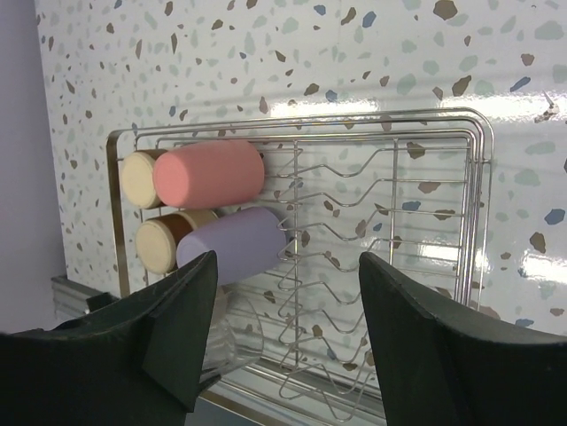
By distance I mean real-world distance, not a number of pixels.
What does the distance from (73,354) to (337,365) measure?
425 millimetres

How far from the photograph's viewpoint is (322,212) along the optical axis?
1.342ft

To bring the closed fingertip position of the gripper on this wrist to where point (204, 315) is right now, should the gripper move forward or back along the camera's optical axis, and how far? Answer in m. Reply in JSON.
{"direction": "back", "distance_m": 0.023}

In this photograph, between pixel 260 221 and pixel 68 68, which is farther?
pixel 68 68

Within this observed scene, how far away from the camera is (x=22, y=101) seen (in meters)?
0.65

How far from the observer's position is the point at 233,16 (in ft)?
1.39

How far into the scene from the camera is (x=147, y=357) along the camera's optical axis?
0.08m

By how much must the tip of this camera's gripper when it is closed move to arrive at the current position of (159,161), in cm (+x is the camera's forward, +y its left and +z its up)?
(18.5, 12.4, 7.2)

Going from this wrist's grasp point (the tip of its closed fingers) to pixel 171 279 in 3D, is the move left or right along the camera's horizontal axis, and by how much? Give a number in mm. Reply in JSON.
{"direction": "left", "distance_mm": 36}

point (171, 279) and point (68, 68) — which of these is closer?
point (171, 279)

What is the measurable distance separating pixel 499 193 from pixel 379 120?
5.24 inches

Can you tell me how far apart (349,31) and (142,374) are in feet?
1.23

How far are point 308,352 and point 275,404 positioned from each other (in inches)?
4.12

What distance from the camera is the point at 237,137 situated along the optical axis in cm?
45.0

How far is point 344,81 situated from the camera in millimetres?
370

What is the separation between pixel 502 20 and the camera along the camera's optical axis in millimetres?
294

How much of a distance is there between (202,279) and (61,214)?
0.72 meters

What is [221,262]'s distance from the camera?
0.33 meters

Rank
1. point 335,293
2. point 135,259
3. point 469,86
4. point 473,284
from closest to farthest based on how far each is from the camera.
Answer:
point 469,86 → point 473,284 → point 335,293 → point 135,259

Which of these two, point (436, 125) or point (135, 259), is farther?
point (135, 259)

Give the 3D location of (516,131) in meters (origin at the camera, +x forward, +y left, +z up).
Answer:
(0.302, -0.199, 0.076)

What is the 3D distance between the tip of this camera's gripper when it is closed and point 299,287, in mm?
299

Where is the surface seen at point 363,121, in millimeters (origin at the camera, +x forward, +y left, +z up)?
(367, -77, 102)

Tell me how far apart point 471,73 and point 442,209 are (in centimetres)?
12.6

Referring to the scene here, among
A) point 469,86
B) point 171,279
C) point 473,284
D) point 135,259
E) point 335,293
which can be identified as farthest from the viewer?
point 135,259

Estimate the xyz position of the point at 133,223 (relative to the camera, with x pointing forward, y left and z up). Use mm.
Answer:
(586, 265, -8)

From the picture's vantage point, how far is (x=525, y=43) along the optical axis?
0.949 feet
